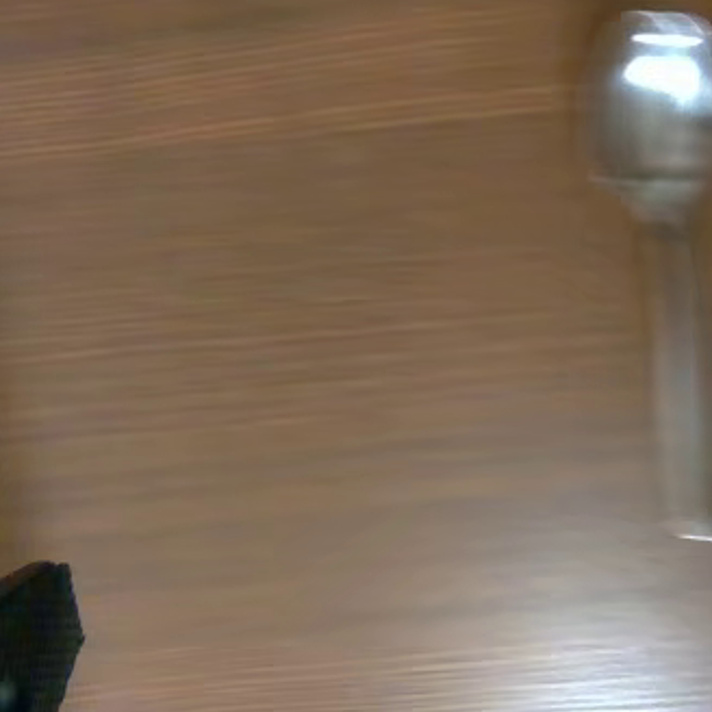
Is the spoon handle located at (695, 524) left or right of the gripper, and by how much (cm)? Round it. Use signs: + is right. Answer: 11
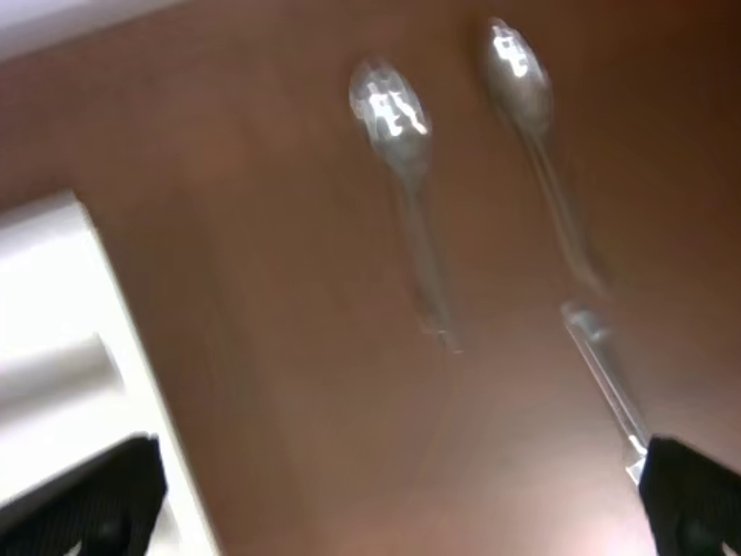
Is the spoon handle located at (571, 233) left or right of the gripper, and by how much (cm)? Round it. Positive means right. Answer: 13
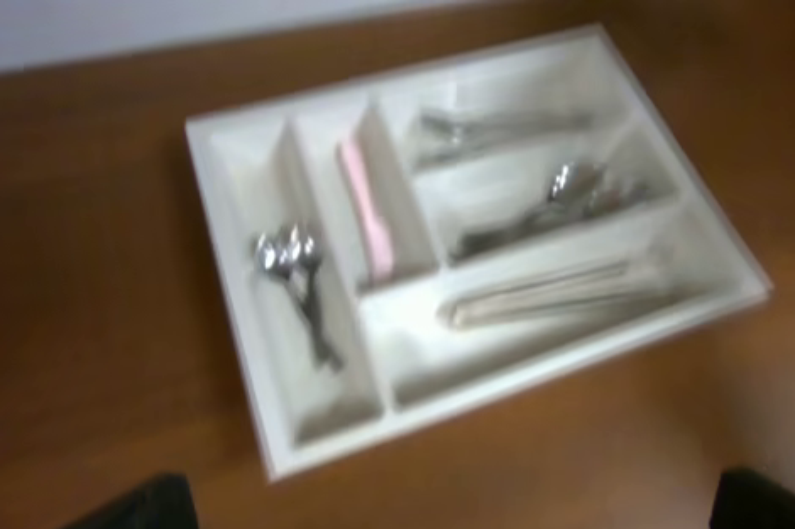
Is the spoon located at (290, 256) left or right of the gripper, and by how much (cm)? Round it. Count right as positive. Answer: -15
